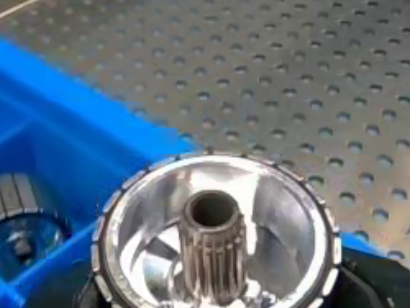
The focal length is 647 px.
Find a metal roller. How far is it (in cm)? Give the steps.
Location: (219, 281)
Edge pixels: (94, 265), (327, 297)
Size in the image = √((327 − 94)² + (297 − 265)²) = 235 px
Physical size ≈ 3.2 cm
Distance = focal length × physical size / size in the image = 647 × 3.2 / 235 = 8.8 cm
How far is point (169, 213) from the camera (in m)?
0.100
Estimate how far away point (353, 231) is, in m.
0.255
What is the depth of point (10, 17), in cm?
39.7
